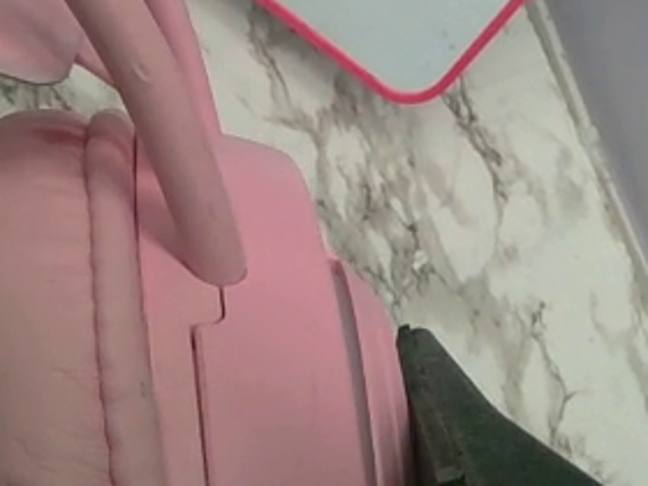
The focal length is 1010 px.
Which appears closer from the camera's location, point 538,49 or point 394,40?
point 394,40

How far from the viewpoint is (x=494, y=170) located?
57.2cm

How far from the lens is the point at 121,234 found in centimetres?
9.2

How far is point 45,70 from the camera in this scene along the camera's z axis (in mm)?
101

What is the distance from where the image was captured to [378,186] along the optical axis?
532 millimetres

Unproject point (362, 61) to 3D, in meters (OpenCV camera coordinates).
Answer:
(0.019, -0.091, 0.499)

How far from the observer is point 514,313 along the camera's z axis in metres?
0.559

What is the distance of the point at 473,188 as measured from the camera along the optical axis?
0.562 m

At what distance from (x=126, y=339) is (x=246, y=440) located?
1.4 centimetres

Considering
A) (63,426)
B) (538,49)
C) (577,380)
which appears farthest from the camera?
(538,49)

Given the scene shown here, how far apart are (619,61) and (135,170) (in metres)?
0.547

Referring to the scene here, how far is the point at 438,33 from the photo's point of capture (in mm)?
492

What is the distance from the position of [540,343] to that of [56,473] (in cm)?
49.8

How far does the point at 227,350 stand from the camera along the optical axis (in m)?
0.091

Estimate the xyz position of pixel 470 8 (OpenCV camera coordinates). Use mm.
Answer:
(72, -114, 486)

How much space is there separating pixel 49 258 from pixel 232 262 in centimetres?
1.7

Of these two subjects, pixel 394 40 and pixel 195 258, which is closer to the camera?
pixel 195 258

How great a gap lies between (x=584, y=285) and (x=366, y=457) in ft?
1.681

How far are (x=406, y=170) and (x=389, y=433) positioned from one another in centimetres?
44.6

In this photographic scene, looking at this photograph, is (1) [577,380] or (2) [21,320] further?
(1) [577,380]

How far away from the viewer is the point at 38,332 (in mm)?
87

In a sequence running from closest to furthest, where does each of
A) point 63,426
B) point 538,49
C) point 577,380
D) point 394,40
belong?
point 63,426 → point 394,40 → point 577,380 → point 538,49

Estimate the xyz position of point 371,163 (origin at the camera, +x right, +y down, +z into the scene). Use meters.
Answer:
(0.025, -0.042, 0.533)
